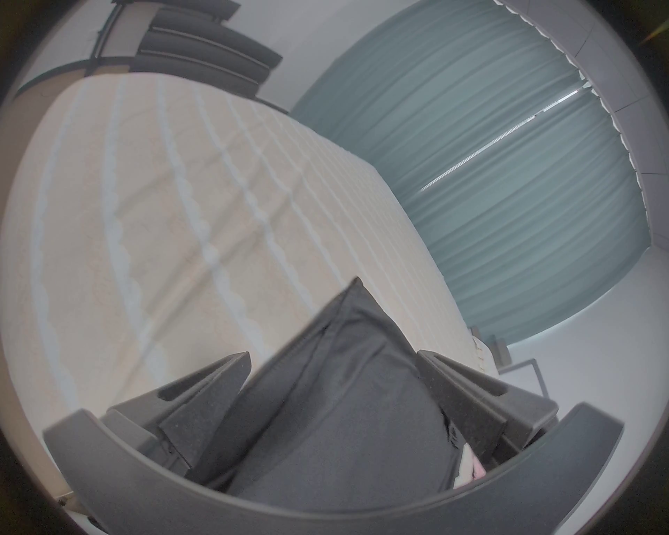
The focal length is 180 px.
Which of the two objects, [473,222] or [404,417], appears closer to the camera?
[404,417]

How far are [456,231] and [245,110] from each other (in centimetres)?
152.9

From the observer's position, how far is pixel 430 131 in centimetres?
112.1

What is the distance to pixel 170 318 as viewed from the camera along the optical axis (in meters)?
0.102

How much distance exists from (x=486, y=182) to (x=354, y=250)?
4.780 ft

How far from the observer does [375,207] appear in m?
0.594

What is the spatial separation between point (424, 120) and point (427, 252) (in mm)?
1113

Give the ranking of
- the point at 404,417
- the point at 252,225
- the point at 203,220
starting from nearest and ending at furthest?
1. the point at 203,220
2. the point at 252,225
3. the point at 404,417

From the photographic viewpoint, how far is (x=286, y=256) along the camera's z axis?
0.701 ft

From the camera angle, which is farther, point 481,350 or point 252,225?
point 481,350

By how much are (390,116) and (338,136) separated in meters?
0.526

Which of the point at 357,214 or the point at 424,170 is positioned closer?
the point at 357,214

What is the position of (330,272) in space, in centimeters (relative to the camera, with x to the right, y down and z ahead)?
(-0.4, 0.8, 26.0)

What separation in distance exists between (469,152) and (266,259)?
1642mm

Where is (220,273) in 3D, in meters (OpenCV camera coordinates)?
(-0.102, 0.006, 0.147)

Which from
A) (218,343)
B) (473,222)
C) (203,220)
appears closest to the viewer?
(218,343)

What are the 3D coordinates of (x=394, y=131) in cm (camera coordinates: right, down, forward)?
(51.5, -115.6, 126.1)

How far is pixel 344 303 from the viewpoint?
23.8 cm

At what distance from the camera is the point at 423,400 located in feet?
0.901

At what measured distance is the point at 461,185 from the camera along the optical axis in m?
1.141

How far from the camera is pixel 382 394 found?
212 millimetres

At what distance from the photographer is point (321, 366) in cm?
17.2

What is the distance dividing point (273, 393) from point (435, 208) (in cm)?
156.7
